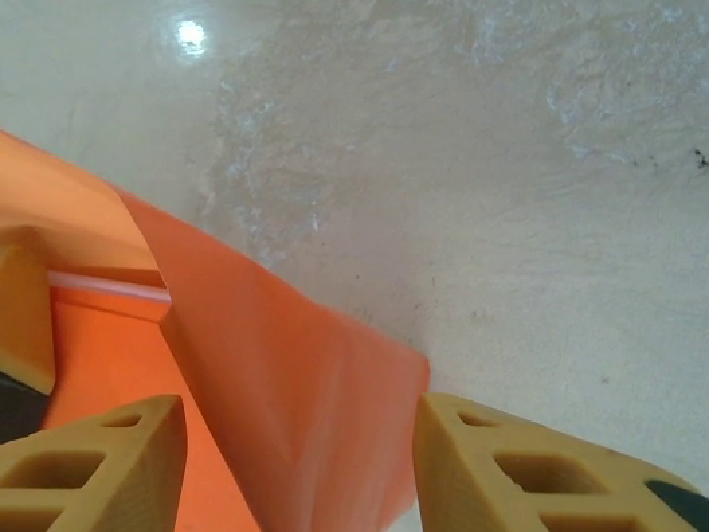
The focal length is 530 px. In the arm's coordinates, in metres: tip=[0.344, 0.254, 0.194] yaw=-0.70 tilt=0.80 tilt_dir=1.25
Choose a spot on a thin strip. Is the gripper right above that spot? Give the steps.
Thin strip: pixel (110, 288)
Where the gripper would land: (307, 417)
Error right in the image ≈ -0.067 m
Error up in the image ≈ 0.030 m
Image right, in the arm's axes = (cos(yaw), sin(yaw)) = (cos(-0.70), sin(-0.70)) = (0.765, -0.644)
Image up, in the arm's axes = (-sin(yaw), cos(yaw)) = (0.644, 0.765)
Move = error right * image right + error up * image up = -0.067 * (0.765, -0.644) + 0.030 * (0.644, 0.765) = (-0.032, 0.066) m
New position = tip + move = (0.344, 0.254) + (-0.032, 0.066) = (0.312, 0.320) m
Length of the move = sqrt((-0.032)^2 + 0.066^2) = 0.073 m
Lined up (within 0.02 m)? 0.073 >= 0.02, so no
